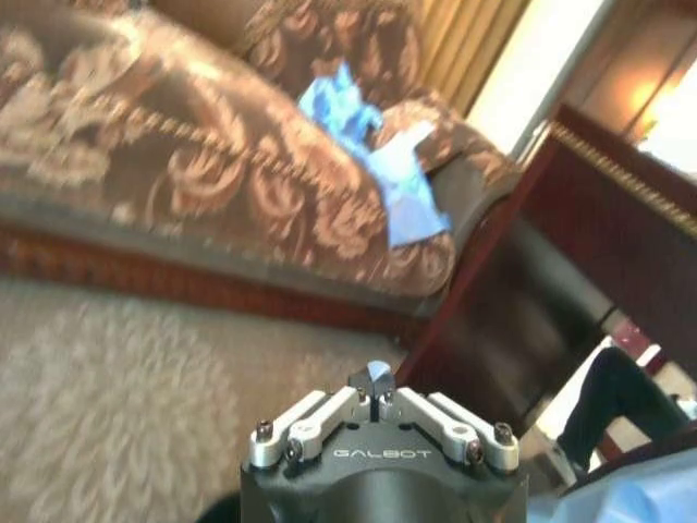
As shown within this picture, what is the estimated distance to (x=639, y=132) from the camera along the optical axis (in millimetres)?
2647

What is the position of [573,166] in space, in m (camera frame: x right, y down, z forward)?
(0.403, -0.134, 0.646)

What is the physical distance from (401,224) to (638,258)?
587mm

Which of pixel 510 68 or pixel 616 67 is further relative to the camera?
pixel 510 68

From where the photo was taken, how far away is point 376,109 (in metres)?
1.455

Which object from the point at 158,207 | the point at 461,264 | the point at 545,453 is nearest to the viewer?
the point at 158,207

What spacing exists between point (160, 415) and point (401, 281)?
706 millimetres

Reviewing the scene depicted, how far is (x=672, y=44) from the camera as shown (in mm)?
2426

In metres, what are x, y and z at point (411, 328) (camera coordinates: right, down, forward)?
(0.238, 0.198, 1.462)

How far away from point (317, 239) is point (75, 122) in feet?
1.608

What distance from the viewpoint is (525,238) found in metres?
0.713

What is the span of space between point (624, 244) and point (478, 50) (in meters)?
2.955

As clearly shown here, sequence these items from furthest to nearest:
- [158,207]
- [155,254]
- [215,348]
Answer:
[215,348] > [155,254] > [158,207]

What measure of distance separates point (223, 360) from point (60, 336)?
0.345m

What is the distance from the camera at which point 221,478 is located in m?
0.737

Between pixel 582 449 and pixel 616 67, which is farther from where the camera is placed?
pixel 616 67

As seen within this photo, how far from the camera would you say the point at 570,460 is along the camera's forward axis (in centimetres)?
183.0

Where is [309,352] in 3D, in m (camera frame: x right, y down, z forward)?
(-0.141, 0.215, 1.156)

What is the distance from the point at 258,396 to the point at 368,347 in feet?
1.810

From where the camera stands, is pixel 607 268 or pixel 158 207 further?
pixel 158 207

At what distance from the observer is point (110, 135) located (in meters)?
0.574

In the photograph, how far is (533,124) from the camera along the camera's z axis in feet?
7.792

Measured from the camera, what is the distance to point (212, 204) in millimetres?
706
